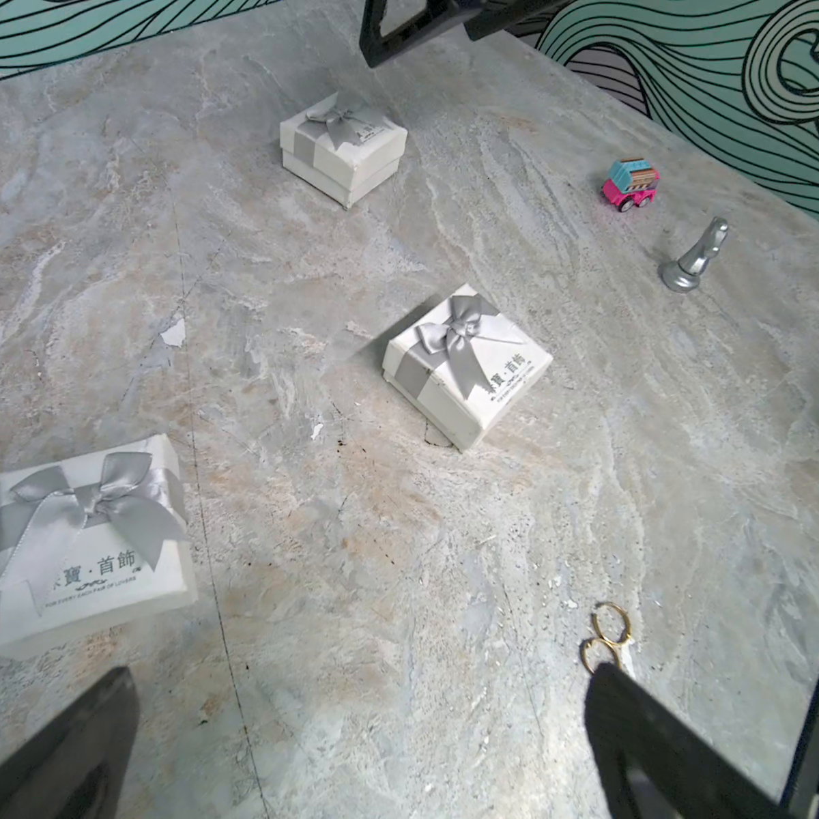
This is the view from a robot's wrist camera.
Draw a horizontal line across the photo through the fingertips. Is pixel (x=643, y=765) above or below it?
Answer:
below
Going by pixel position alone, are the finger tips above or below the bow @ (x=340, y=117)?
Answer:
below
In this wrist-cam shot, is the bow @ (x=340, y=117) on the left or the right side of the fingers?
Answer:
left
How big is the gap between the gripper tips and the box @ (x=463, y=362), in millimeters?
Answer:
about 204 mm
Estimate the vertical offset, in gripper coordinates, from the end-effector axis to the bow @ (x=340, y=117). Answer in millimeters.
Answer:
up 122 mm
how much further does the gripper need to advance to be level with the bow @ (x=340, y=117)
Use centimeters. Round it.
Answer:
about 37 cm
